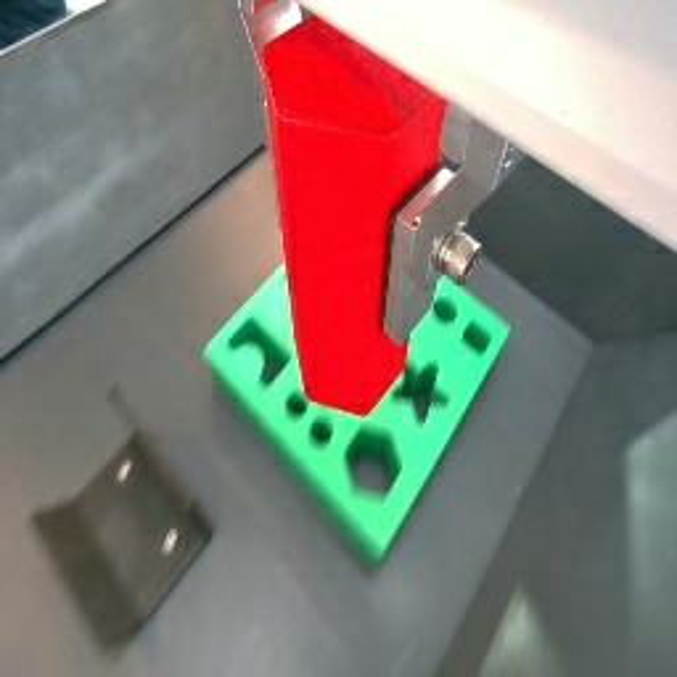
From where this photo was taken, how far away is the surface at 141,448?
42.3 cm
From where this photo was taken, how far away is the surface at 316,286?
12.8 cm
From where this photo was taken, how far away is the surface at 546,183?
44.7 cm
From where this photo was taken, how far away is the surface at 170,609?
36.7 cm
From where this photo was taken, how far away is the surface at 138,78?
53.9 cm
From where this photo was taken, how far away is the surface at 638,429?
37.9 cm
